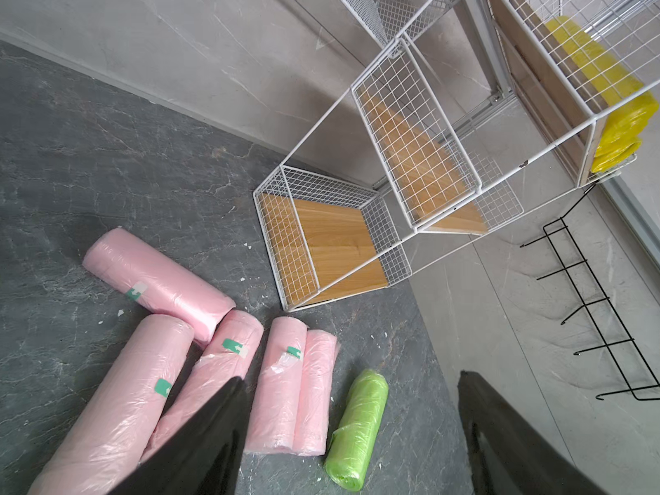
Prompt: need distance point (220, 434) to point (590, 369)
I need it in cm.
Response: 71.9 cm

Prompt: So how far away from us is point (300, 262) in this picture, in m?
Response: 0.441 m

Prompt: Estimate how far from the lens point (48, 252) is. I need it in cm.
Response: 27.8 cm

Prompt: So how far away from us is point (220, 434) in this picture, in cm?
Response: 8.4 cm

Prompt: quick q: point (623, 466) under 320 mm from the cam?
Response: nope

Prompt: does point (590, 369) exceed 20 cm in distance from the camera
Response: yep

